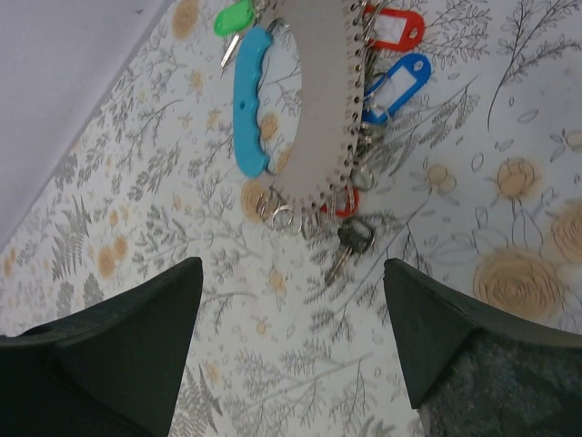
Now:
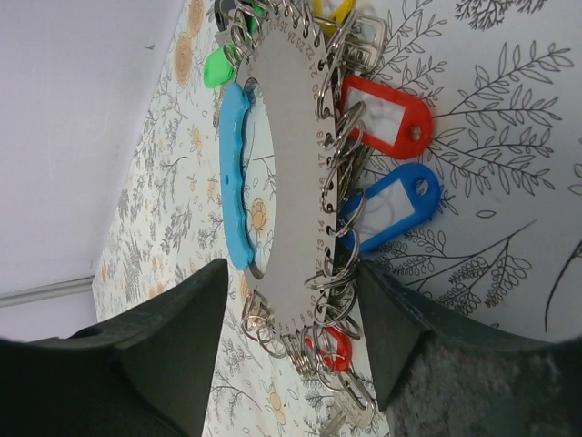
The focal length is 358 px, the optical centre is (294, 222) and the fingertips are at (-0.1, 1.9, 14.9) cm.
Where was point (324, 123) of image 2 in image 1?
[353, 29]
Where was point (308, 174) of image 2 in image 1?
[337, 70]
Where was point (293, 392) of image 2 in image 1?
[297, 262]
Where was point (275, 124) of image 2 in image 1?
[304, 43]
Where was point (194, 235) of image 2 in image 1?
[182, 168]
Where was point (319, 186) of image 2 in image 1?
[349, 72]
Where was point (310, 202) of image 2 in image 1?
[338, 88]
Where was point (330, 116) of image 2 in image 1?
[358, 24]
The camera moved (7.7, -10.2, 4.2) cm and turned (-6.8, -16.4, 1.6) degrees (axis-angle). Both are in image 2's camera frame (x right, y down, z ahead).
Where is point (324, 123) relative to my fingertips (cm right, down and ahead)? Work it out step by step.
Same point in image 1: (353, 29)
Lens distortion: small
Without the rotation = (353, 29) rotated by (6.8, 16.4, -1.6) degrees = (469, -57)
Shift in y = -57 - 123 = -180 px
Pixels from centre = -57 - 222 = -279 px
Depth = (focal length × move down - pixels from centre × move ahead) / shift = (358 × (-10.2) - (-279) × 4.2) / (-180) = (-3651.6 - (-1171.8)) / (-180) = -2479.8 / (-180) = 13.8 cm
Right of the camera = (x - centre x) × depth / focal length = (324 - 294) × 13.8 / 358 = 1.2 cm
Down from the camera = (y - centre y) × depth / focal length = (123 - 222) × 13.8 / 358 = -3.8 cm
From the fingertips = (right, down, depth) - fingertips = (1.2, -3.8, 13.8) - (-0.1, 1.9, 14.9) = (1.3, -5.7, -1.1) cm
Would closing now pinch that exact spot? no
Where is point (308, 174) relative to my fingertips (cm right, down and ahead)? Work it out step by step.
Same point in image 1: (337, 70)
Lens distortion: small
Without the rotation = (337, 70) rotated by (6.8, 16.4, -1.6) degrees = (449, -2)
Shift in y = -2 - 174 = -176 px
Pixels from centre = -2 - 222 = -224 px
Depth = (focal length × move down - pixels from centre × move ahead) / shift = (358 × (-10.2) - (-224) × 4.2) / (-176) = (-3651.6 - (-940.8)) / (-176) = -2710.8 / (-176) = 15.4 cm
Right of the camera = (x - centre x) × depth / focal length = (308 - 294) × 15.4 / 358 = 0.6 cm
Down from the camera = (y - centre y) × depth / focal length = (174 - 222) × 15.4 / 358 = -2.1 cm
From the fingertips = (right, down, depth) - fingertips = (0.6, -2.1, 15.4) - (-0.1, 1.9, 14.9) = (0.7, -4.0, 0.5) cm
Would closing now pinch that exact spot? no
